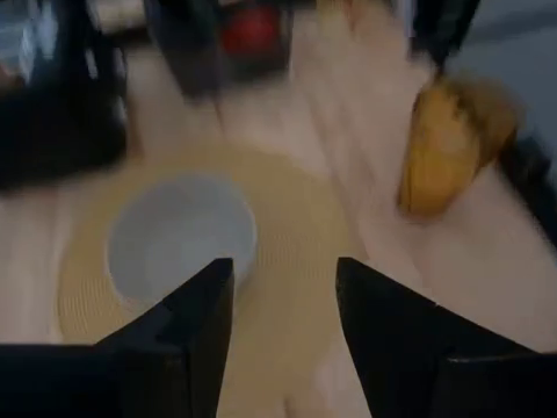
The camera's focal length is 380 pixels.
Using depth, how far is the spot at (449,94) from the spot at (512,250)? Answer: 8.0 inches
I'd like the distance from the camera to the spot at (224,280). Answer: 3.5 inches
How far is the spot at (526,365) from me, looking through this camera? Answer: 1.8 inches
